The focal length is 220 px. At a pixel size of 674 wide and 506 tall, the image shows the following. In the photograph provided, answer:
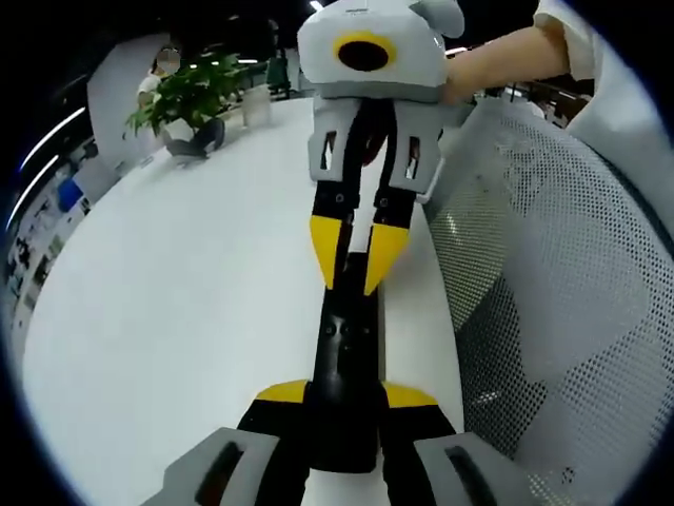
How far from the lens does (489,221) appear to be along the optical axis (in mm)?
178

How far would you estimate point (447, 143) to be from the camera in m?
0.229

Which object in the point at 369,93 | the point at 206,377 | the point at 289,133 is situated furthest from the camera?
the point at 289,133

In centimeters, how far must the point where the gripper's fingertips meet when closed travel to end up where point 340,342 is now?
1.0

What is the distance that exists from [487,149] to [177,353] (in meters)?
0.348

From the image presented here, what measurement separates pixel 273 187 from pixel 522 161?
30.2cm

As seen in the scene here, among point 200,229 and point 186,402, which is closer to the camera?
point 186,402

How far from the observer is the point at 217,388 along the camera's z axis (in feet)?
0.402

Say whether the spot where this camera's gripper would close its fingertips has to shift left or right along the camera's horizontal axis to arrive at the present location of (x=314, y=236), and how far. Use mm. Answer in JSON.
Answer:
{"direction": "left", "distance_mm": 20}

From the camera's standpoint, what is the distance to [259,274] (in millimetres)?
188

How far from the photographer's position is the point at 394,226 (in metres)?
0.132

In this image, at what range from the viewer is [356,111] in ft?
0.386

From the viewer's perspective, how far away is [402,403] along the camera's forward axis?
0.269 feet

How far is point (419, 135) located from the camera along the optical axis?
0.376 feet

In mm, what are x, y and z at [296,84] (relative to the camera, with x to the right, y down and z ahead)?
(-1074, -3817, 3263)

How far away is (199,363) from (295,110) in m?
0.985

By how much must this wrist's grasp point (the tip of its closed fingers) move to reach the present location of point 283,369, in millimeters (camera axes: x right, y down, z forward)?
(-41, 15, 12)

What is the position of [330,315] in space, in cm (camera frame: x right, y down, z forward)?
(-1.2, 2.8, 14.1)

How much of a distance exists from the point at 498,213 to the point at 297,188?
24.3 cm

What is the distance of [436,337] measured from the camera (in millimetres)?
150

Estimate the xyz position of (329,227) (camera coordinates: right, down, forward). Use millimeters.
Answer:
(-13, -29, 141)

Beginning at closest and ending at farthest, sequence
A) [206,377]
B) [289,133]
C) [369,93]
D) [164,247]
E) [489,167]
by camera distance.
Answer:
[369,93], [206,377], [489,167], [164,247], [289,133]

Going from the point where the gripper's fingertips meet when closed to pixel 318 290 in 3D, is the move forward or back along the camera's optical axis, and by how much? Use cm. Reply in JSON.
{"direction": "forward", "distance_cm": 5.3}

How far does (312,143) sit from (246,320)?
139 mm

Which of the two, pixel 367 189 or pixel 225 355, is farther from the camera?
pixel 367 189

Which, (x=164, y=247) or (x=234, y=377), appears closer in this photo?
(x=234, y=377)

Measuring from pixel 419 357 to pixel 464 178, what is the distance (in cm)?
19.4
